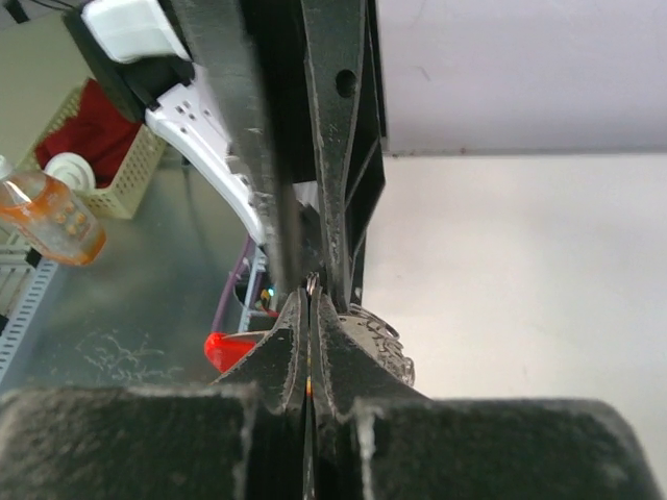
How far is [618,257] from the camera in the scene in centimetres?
61.8

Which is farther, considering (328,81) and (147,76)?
(147,76)

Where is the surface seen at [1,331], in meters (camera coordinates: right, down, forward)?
(-0.503, 0.124, 0.653)

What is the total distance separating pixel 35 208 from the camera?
0.593 m

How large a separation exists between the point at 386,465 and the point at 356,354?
6.2 centimetres

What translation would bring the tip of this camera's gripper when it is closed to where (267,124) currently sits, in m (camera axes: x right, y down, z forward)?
(-0.015, -0.061, 0.008)

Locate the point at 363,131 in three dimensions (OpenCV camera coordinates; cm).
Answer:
(1.2, -4.8, 18.4)

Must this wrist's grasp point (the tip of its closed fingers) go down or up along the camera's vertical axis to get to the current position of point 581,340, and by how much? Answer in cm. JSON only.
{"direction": "down", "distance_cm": 9.4}

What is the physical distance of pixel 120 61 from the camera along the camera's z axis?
0.437 metres

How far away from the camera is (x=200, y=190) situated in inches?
30.31

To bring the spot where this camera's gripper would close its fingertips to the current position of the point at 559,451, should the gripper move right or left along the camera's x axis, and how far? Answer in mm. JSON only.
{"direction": "right", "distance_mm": 24}

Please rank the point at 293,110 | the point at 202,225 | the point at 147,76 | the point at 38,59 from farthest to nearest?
the point at 38,59, the point at 202,225, the point at 147,76, the point at 293,110

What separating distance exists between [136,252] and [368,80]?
636 millimetres

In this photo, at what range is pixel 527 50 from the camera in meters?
0.652

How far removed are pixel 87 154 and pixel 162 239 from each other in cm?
22.9

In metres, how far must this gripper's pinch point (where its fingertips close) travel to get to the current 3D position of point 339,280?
0.015

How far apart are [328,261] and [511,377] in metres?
0.468

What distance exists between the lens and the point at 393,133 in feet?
2.639

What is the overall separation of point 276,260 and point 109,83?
39.9cm

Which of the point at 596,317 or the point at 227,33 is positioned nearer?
the point at 227,33

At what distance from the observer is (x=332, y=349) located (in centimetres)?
9.5

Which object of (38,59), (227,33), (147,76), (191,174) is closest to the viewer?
(227,33)

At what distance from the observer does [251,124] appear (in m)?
0.156

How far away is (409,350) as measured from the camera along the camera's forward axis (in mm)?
578

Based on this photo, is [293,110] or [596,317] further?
[596,317]

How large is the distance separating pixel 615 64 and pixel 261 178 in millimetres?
701

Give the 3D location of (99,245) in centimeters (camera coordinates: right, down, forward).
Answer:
(-37.6, -0.8, 70.4)
